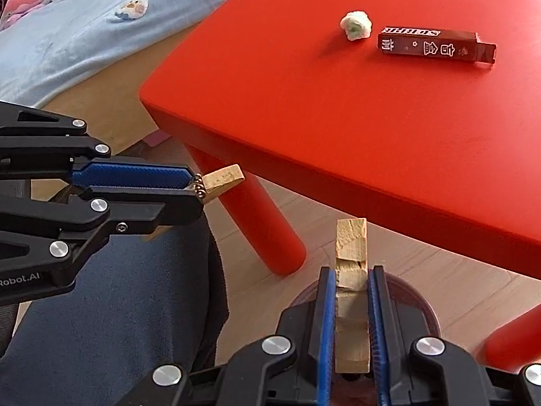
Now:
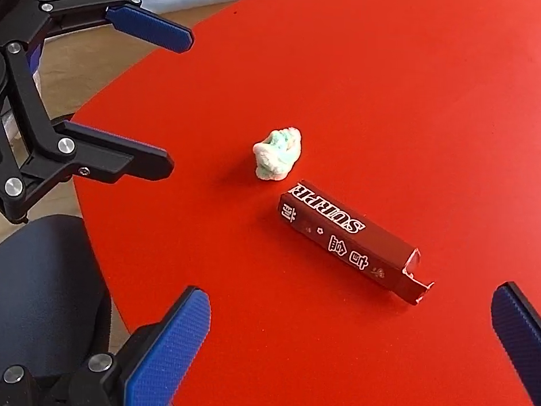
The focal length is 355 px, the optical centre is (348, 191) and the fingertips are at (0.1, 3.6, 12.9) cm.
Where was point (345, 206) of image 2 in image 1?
[422, 27]
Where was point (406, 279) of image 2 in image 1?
[482, 46]
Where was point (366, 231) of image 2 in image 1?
[443, 32]
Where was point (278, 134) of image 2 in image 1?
[352, 13]
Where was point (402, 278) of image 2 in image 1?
[479, 47]
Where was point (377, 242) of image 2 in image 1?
[453, 35]
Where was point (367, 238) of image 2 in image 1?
[446, 34]
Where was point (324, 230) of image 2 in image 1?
[417, 41]
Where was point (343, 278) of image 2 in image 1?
[441, 67]
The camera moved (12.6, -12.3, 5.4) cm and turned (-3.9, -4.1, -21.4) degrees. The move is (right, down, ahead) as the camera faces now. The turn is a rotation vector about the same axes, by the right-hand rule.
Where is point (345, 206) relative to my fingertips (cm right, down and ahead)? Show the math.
Same point in image 1: (422, 27)
Lens distortion: too large to triangulate
Depth ≈ 20.8 cm
Right of the camera = (x − centre x) × depth / focal length = (345 − 348) × 20.8 / 355 = -0.2 cm
Down from the camera = (y − centre y) × depth / focal length = (206 − 191) × 20.8 / 355 = 0.9 cm
From the fingertips = (right, down, depth) − fingertips = (-0.2, 0.9, 20.8) − (0.1, 3.6, 12.9) = (-0.3, -2.7, 7.9) cm
Between the fingers? no
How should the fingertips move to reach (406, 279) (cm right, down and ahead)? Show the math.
Same point in image 1: (482, 46)
Lens distortion: too large to triangulate
Depth ≈ 17.1 cm
Right of the camera = (x − centre x) × depth / focal length = (406 − 348) × 17.1 / 355 = 2.8 cm
Down from the camera = (y − centre y) × depth / focal length = (279 − 191) × 17.1 / 355 = 4.2 cm
From the fingertips = (right, down, depth) − fingertips = (2.8, 4.2, 17.1) − (0.1, 3.6, 12.9) = (2.7, 0.6, 4.2) cm
Between the fingers? no
